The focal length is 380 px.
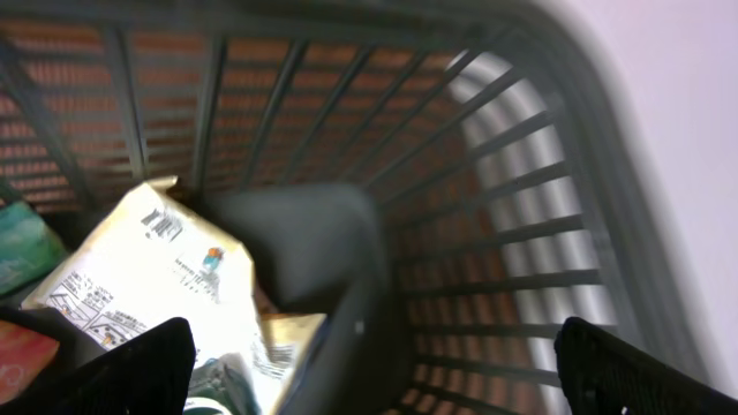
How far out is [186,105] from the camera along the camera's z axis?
7.71 inches

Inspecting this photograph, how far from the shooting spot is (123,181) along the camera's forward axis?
0.253 metres

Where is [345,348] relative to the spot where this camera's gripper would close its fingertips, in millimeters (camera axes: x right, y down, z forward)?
(-25, 102, 266)

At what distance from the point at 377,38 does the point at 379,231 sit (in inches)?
9.41

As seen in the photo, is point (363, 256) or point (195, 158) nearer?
point (195, 158)

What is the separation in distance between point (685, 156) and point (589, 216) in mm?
198

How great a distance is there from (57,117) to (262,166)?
0.445 feet

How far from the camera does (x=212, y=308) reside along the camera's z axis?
274mm

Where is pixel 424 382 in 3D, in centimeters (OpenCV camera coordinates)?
(5.2, 16.9, 36.3)

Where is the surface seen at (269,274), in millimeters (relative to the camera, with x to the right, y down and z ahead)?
(-95, 62, 347)

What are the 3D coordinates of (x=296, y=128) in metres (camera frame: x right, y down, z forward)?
(-0.051, -0.054, 0.253)

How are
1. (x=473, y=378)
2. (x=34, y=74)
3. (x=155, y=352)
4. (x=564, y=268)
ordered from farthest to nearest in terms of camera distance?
(x=473, y=378)
(x=564, y=268)
(x=34, y=74)
(x=155, y=352)

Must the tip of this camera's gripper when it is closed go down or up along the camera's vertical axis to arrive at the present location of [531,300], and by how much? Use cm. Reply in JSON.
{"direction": "down", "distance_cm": 3.4}

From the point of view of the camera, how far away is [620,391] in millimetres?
69

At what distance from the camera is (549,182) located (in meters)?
0.251

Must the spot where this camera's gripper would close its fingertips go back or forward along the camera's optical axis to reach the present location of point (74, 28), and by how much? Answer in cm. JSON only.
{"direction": "forward", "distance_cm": 4.0}

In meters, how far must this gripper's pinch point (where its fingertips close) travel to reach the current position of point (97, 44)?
0.152

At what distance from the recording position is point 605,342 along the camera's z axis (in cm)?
7.7

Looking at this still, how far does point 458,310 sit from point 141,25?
301 millimetres

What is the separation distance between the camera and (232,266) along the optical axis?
28.0cm

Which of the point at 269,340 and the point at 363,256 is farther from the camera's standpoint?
the point at 363,256

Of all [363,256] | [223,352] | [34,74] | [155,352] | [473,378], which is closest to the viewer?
[155,352]

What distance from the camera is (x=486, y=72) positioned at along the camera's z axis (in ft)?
0.798

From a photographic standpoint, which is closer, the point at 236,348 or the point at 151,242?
the point at 151,242

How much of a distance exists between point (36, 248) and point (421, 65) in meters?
0.272

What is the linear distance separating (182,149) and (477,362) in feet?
0.933

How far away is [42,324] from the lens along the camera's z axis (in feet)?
0.873
